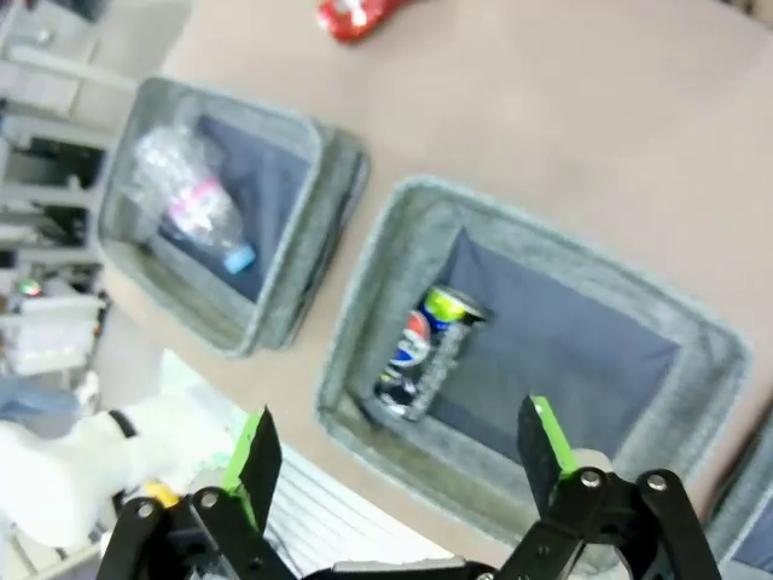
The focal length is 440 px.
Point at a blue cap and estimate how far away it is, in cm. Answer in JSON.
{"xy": [239, 259], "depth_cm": 42.8}
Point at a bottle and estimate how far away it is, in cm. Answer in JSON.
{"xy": [173, 168], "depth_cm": 40.6}
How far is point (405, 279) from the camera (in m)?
0.375
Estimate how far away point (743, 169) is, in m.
0.267
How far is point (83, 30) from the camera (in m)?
2.040
